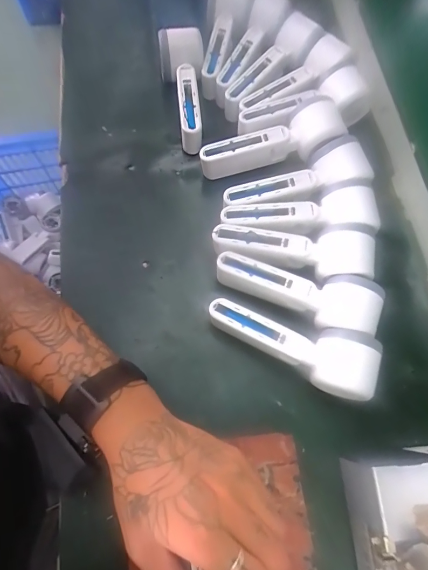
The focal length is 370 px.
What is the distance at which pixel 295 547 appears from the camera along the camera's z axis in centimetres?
28.7

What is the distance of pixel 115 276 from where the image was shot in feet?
1.32

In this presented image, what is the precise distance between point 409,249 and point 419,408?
17.1cm

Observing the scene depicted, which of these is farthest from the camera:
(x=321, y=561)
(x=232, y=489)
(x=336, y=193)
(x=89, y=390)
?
(x=336, y=193)

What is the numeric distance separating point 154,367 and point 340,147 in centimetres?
30.0

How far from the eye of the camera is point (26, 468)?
0.39m

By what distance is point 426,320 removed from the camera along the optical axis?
1.276 feet

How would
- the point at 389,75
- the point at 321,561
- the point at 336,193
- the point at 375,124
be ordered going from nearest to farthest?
the point at 321,561
the point at 336,193
the point at 375,124
the point at 389,75

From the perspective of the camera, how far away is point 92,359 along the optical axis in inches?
11.61

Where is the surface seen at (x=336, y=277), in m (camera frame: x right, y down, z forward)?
(0.121, -0.007, 0.365)

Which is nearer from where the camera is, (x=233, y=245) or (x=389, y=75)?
(x=233, y=245)

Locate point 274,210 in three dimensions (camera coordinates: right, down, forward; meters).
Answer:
(0.063, -0.078, 0.388)

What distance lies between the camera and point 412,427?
0.36 meters

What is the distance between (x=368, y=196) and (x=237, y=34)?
0.853ft

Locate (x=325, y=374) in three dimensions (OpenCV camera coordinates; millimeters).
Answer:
(100, 81, 329)

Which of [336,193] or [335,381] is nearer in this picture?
[335,381]

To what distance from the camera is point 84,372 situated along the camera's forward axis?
286 millimetres

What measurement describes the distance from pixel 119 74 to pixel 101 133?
0.251 ft

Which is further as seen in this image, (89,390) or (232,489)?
(89,390)

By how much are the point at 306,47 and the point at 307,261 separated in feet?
0.93

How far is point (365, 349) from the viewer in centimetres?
32.1

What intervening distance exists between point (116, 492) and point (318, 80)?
47.0cm

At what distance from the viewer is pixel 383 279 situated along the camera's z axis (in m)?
0.42
